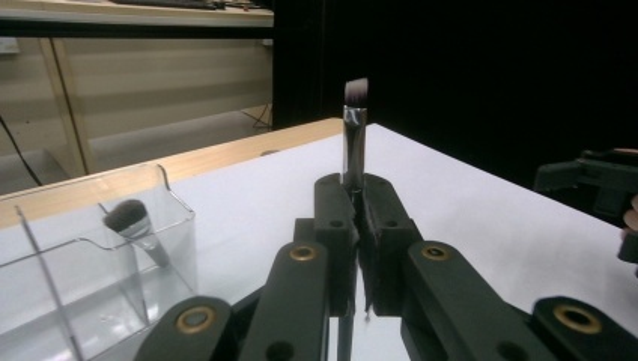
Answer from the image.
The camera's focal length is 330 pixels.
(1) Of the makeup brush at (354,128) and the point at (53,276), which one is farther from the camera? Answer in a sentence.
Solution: Between the point at (53,276) and the makeup brush at (354,128), the greater distance from the camera belongs to the point at (53,276).
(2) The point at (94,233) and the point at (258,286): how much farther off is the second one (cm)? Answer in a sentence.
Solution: Depth-wise, the point at (258,286) exceeds the point at (94,233) by 5.7 centimeters.
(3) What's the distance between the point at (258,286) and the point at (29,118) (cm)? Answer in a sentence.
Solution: The Euclidean distance from the point at (258,286) to the point at (29,118) measures 130.5 centimeters.
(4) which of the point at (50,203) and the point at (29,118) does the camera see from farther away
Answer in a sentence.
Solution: Comparing how far the point at (50,203) and the point at (29,118) are from the camera, the farther is the point at (29,118).
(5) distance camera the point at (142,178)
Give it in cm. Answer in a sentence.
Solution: The point at (142,178) is at a depth of 24.3 centimeters.
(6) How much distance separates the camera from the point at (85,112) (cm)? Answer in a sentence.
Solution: The camera is separated from the point at (85,112) by 125.6 centimeters.
